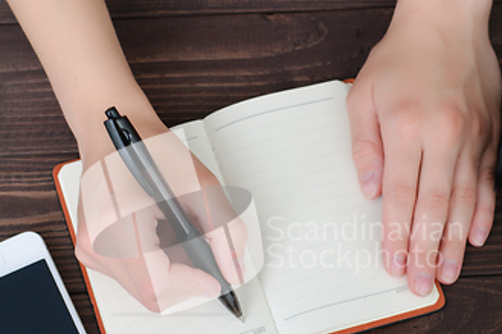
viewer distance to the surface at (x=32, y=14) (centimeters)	40
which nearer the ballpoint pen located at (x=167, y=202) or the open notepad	ballpoint pen
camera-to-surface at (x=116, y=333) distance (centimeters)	39
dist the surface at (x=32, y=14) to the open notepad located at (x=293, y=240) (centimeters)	20
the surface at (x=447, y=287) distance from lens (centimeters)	40
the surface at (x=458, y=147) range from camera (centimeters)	39
